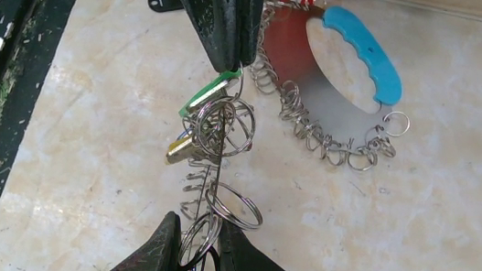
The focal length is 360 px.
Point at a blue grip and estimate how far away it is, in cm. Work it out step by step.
Pixel: (337, 18)
Edges: (333, 7), (396, 102)
Apparent size = sqrt((396 - 333)^2 + (102 - 7)^2) = 114 px
Real size: about 11.5 cm
Distance = focal length * real size / apparent size = 360 * 11.5 / 114 = 36.3 cm
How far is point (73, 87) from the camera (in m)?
0.304
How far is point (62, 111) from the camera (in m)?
0.297
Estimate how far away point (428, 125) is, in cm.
34.5
